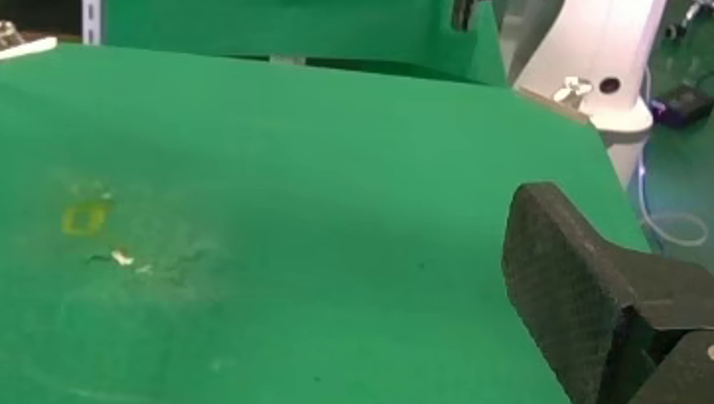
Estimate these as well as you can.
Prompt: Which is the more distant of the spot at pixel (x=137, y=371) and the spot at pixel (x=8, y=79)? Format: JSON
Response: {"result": "spot at pixel (x=8, y=79)"}

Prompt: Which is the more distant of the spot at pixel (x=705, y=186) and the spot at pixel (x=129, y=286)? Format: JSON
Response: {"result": "spot at pixel (x=705, y=186)"}

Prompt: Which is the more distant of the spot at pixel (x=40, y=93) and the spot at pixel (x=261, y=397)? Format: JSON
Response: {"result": "spot at pixel (x=40, y=93)"}

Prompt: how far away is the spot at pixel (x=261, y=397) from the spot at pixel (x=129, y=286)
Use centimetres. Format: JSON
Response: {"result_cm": 12.4}

